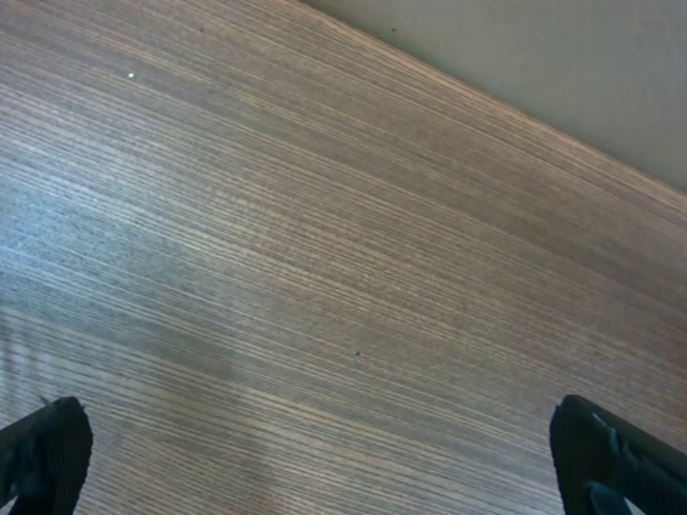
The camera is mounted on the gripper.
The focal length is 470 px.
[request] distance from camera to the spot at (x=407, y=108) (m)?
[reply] 0.312
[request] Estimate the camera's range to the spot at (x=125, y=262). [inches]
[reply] 9.1
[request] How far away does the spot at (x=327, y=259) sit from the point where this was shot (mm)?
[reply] 262
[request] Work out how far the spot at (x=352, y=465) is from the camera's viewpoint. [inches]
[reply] 9.0
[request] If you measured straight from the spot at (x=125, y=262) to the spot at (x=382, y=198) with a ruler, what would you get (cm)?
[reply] 15.0
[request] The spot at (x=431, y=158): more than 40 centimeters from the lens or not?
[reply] No.
